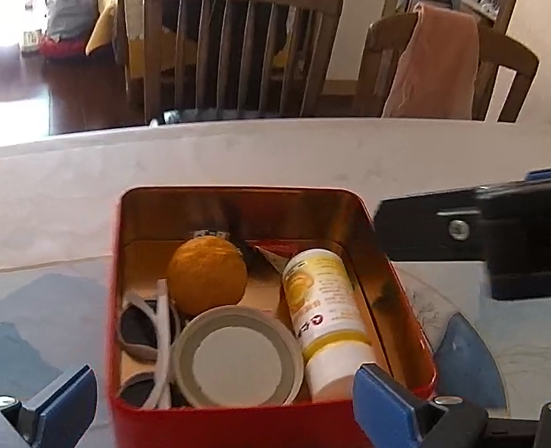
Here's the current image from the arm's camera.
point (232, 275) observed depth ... 34cm
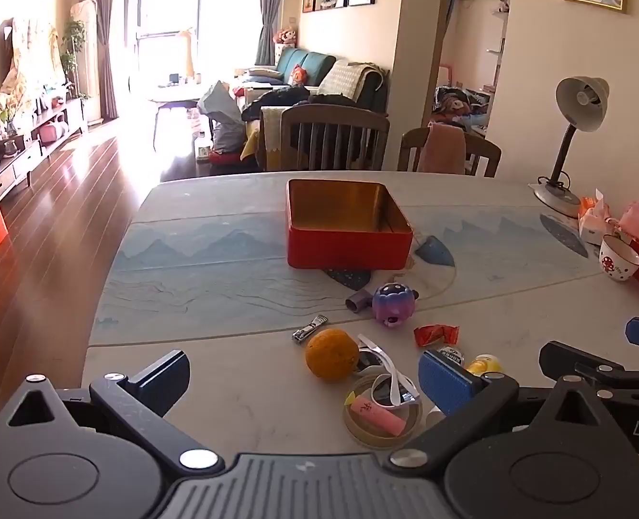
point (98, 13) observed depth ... 305cm
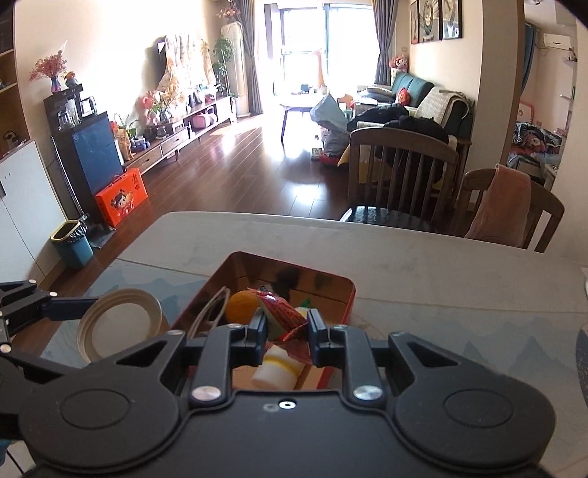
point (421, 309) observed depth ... 37cm
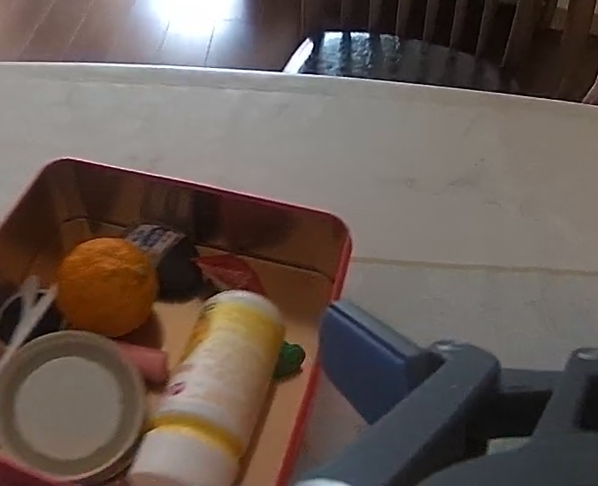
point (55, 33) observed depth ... 193cm
